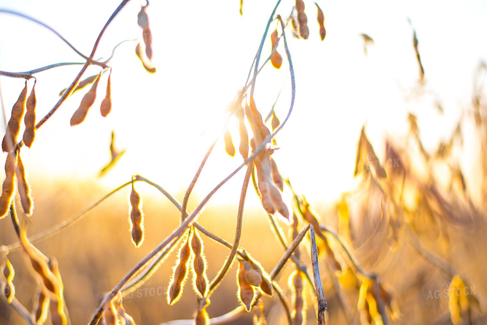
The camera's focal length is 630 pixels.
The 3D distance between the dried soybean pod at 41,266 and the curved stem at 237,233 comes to 0.122 m.
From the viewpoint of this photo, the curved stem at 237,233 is 0.379 m away.
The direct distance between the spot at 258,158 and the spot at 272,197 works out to 0.033 m.
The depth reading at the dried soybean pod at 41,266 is 0.383 m.
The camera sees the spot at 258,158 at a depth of 0.374 m.
